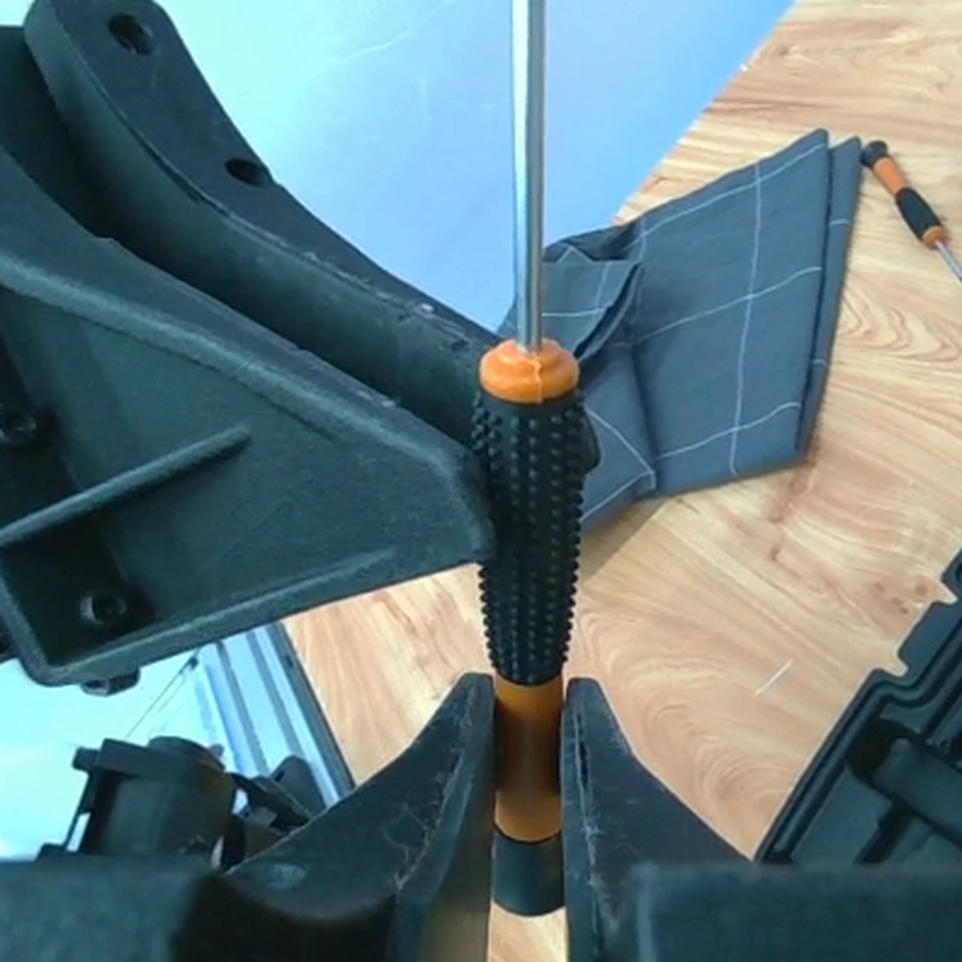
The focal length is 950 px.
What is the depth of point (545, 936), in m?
0.427
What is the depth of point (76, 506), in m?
0.130
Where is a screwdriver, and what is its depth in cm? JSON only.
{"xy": [528, 419], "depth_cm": 10.4}
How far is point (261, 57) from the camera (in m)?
0.599
